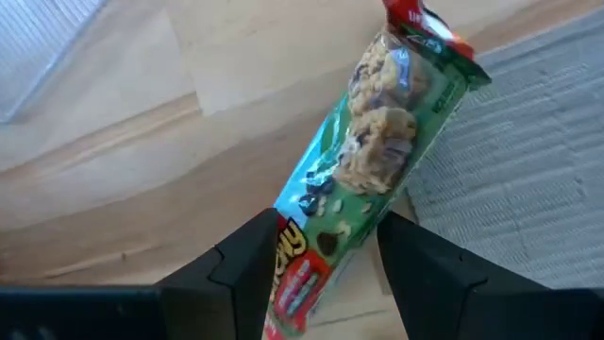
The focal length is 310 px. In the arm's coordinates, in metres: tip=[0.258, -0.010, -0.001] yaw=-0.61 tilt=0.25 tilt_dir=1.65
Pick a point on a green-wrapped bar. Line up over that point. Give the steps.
Green-wrapped bar: pixel (378, 161)
Spot straight below the gripper: (332, 225)
Error right in the image ~ 0.014 m
Error up in the image ~ 0.026 m
Image right, in the arm's axes = (cos(yaw), sin(yaw)) = (cos(-0.61), sin(-0.61)) = (0.820, -0.573)
Image up, in the arm's axes = (-sin(yaw), cos(yaw)) = (0.573, 0.820)
Move = error right * image right + error up * image up = 0.014 * (0.820, -0.573) + 0.026 * (0.573, 0.820) = (0.026, 0.013) m
Goal = tip + move = (0.258, -0.010) + (0.026, 0.013) = (0.284, 0.003) m
Length of the move = sqrt(0.026**2 + 0.013**2) = 0.029 m
Lined up already (within 0.02 m)? 0.029 >= 0.02, so no
